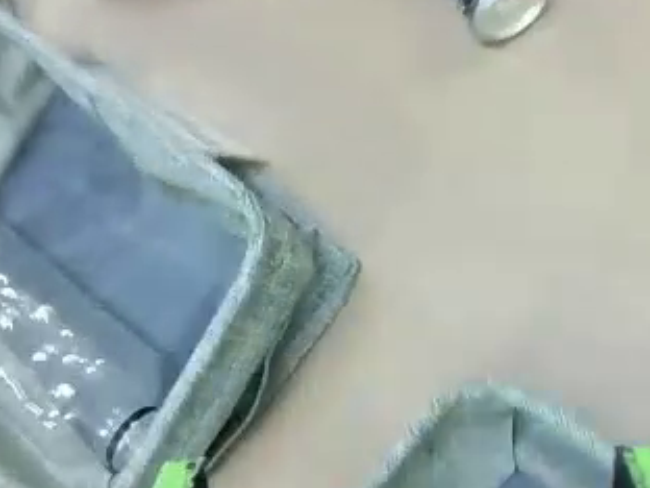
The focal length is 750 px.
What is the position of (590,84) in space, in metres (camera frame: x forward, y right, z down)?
(0.401, 0.149, -0.091)

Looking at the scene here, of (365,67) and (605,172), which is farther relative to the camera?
(365,67)

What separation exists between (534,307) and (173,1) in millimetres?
327

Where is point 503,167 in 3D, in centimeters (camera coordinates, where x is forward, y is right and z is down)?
(40.5, 9.7, -4.2)

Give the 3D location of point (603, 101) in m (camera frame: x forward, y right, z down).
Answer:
(0.396, 0.154, -0.081)

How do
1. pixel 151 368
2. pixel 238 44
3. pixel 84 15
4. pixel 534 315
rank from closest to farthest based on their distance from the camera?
pixel 534 315, pixel 151 368, pixel 238 44, pixel 84 15

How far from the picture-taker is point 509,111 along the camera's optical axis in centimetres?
41.2

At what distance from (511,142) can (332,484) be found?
0.211 m

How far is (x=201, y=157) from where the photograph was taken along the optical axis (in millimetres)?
330

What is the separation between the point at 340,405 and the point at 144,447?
0.383 feet

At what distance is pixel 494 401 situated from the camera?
30.6 centimetres

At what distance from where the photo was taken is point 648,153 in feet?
1.249

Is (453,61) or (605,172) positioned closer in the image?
(605,172)

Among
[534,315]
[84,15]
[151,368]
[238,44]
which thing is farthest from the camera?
[84,15]

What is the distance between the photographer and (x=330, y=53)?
45.9cm

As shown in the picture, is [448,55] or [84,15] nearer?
[448,55]

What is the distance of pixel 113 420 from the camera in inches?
16.81

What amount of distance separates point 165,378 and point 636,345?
0.855 feet

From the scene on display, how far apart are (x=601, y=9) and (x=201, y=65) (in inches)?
10.14

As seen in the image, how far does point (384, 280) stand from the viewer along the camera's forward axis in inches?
16.09

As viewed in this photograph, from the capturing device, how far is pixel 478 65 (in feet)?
1.395

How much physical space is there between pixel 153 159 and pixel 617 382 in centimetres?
25.6

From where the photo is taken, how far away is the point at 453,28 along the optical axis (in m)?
0.437
